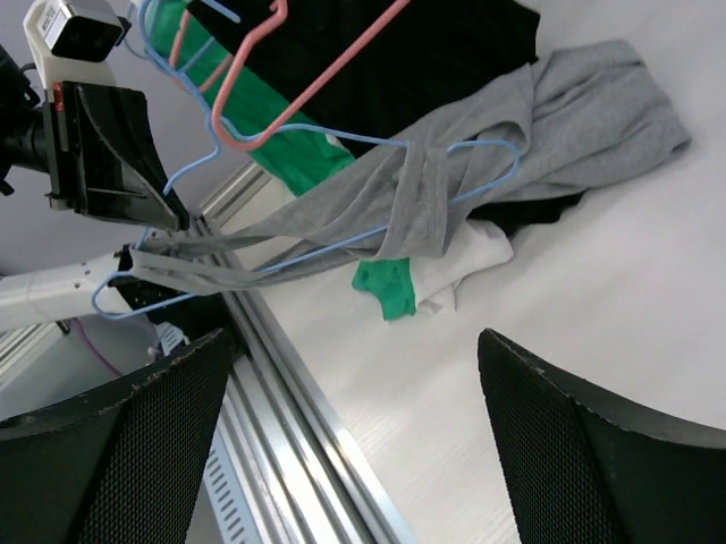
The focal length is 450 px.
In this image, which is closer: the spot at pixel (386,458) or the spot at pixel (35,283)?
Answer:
The spot at pixel (386,458).
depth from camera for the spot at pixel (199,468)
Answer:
About 120 millimetres.
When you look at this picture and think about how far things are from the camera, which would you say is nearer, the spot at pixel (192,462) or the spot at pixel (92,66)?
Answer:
The spot at pixel (192,462).
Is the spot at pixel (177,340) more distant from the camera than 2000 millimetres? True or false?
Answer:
False.
